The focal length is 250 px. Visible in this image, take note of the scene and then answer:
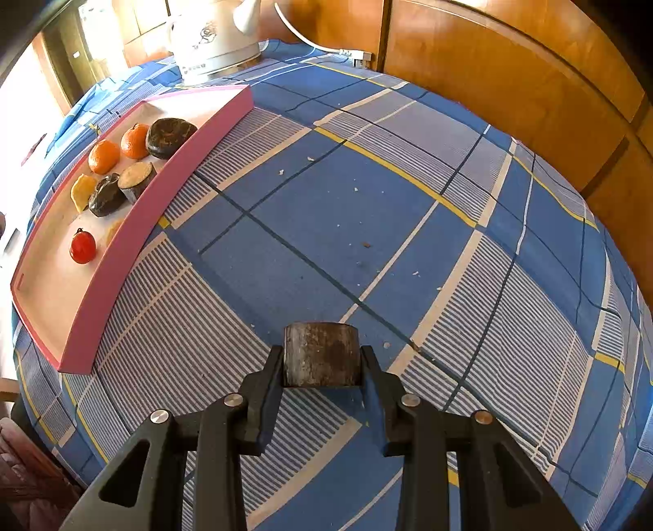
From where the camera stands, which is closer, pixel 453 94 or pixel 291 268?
pixel 291 268

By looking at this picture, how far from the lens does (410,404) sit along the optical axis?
0.244 ft

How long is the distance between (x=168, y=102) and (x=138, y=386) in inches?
12.94

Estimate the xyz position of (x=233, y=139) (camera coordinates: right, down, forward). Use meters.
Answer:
(-0.083, -0.137, 0.198)

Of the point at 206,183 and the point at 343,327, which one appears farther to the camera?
the point at 206,183

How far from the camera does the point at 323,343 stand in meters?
0.100

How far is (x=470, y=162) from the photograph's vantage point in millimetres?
195

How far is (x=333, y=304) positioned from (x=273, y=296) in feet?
0.113

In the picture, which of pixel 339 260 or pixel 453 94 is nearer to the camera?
pixel 339 260

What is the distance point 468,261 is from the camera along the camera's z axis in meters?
0.153

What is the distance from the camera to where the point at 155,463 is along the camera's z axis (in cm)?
4.4

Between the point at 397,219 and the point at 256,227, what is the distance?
96 mm

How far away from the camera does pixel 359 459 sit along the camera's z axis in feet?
0.347

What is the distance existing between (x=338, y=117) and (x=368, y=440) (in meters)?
0.269

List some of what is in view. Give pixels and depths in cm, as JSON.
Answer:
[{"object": "blue checked tablecloth", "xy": [367, 204], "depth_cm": 16.9}]

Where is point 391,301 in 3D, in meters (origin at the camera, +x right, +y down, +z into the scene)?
(0.041, 0.009, 0.142)

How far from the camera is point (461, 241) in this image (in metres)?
0.159

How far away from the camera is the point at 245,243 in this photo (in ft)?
0.507
